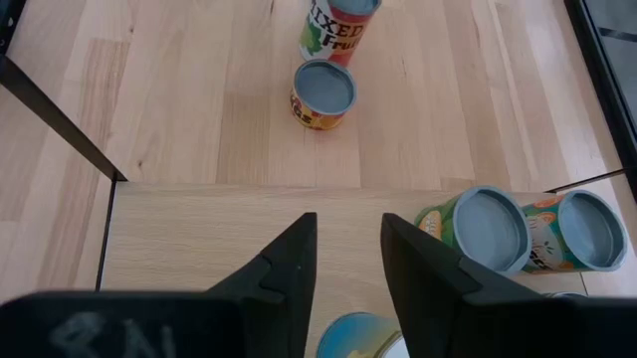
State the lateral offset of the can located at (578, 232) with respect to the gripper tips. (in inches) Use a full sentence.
The left-right offset of the can located at (578, 232) with respect to the end effector is 7.5 inches to the right.
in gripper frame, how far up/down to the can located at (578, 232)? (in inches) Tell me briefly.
Go 2.8 inches down.
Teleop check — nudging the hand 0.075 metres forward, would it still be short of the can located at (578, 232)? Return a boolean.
true
